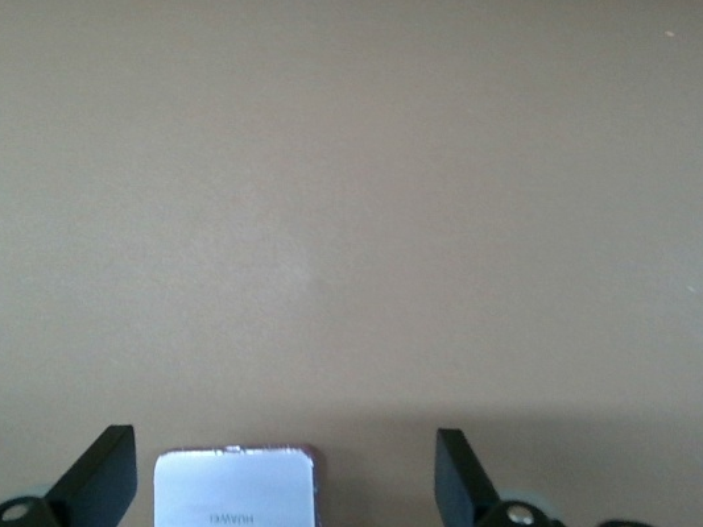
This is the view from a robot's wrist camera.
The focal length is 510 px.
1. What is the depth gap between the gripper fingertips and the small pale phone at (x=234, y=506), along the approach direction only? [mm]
57 mm
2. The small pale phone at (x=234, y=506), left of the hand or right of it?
Left
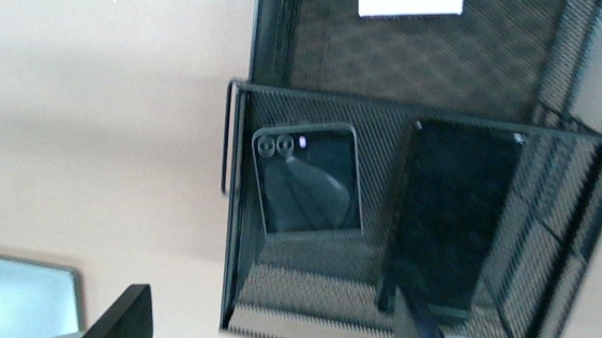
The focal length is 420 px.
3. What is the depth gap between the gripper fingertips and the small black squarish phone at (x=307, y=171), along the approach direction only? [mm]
142 mm
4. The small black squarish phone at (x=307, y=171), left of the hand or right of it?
Right
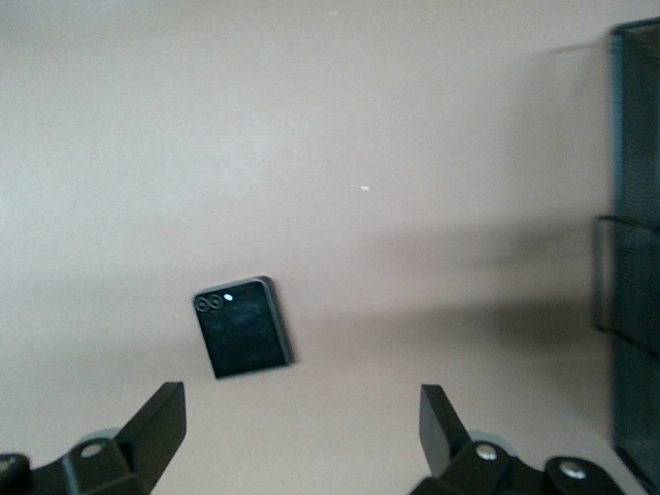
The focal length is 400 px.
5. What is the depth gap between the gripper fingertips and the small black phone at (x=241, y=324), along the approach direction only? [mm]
188 mm
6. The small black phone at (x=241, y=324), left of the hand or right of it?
Left
